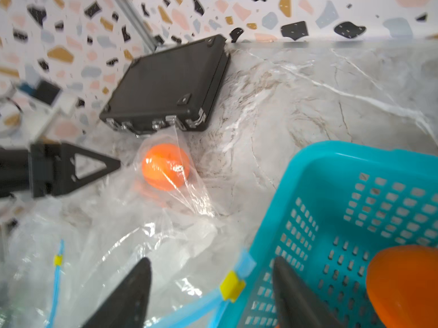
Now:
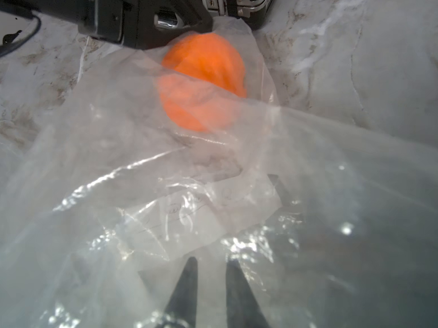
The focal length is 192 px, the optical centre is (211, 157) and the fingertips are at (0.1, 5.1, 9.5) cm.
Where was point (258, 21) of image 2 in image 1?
[202, 127]
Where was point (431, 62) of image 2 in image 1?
[289, 134]
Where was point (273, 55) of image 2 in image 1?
[213, 144]
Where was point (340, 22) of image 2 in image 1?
[245, 119]
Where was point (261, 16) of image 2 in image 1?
[204, 124]
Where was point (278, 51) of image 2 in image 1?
[215, 141]
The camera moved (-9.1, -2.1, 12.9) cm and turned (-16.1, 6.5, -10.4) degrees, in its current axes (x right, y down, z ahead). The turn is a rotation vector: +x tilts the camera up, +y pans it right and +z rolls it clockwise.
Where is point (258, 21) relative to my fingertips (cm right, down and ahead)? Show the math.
Match in image 1: (202, 127)
Lens distortion: small
With the camera's turn undone = (202, 127) rotated by (16.1, -6.5, 10.4) degrees = (190, 64)
Parallax in x = 190 - 258 = -68 px
Pixels from centre = 190 - 211 = -21 px
Depth = (focal length × move right - pixels from centre × move ahead) / parallax = (192 × (-9.1) - (-21) × 12.9) / (-68) = (-1747.2 - (-270.9)) / (-68) = -1476.3 / (-68) = 21.7 cm
Right of the camera ≈ 5.4 cm
Down from the camera ≈ -14.5 cm
Offset = (right, down, depth) - fingertips = (5.4, -14.5, 21.7) - (0.1, 5.1, 9.5) = (5.3, -19.6, 12.2) cm
If I closed now, would that point be between the fingertips? no
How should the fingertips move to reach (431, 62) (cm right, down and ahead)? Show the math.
Match in image 1: (289, 134)
Lens distortion: small
With the camera's turn undone = (289, 134) rotated by (16.1, -6.5, 10.4) degrees = (277, 92)
Parallax in x = 277 - 431 = -154 px
Pixels from centre = 277 - 211 = 66 px
Depth = (focal length × move right - pixels from centre × move ahead) / parallax = (192 × (-9.1) - 66 × 12.9) / (-154) = (-1747.2 - 851.4) / (-154) = -2598.6 / (-154) = 16.9 cm
Right of the camera ≈ 19.5 cm
Down from the camera ≈ -7.9 cm
Offset = (right, down, depth) - fingertips = (19.5, -7.9, 16.9) - (0.1, 5.1, 9.5) = (19.4, -13.0, 7.4) cm
If I closed now, would that point be between the fingertips? no
